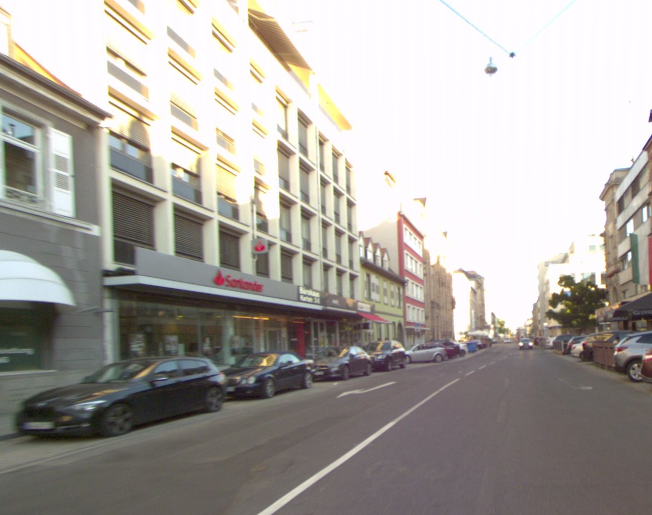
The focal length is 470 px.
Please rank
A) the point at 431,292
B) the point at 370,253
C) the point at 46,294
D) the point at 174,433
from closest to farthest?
the point at 174,433, the point at 46,294, the point at 370,253, the point at 431,292

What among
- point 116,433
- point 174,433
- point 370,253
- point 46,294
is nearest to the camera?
point 116,433

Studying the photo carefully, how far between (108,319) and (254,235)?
29.8ft

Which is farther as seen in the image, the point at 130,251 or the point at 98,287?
the point at 130,251

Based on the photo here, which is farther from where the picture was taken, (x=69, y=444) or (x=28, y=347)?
(x=28, y=347)

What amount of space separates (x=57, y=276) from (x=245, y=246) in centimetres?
965

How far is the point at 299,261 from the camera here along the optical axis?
28491 millimetres

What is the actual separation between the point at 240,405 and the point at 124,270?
5915mm

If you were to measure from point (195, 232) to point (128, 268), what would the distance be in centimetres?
483

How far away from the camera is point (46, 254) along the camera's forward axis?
1460cm

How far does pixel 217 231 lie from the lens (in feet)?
70.9

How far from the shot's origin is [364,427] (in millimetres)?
8745

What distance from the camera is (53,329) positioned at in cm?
1433

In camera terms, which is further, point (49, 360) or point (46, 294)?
point (49, 360)

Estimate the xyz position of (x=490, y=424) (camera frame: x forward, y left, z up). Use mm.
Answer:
(8099, -3109, -3133)

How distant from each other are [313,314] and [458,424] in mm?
21103

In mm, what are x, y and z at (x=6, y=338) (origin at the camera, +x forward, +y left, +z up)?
(13619, 7454, -2143)

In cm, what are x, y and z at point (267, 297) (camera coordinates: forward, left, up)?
(2224, 234, -188)

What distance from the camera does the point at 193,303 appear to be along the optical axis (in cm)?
1942

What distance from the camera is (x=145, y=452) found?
27.5 feet

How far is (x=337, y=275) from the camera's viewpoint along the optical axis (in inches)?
1307

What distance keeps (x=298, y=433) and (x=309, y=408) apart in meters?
3.27

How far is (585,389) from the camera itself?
476 inches
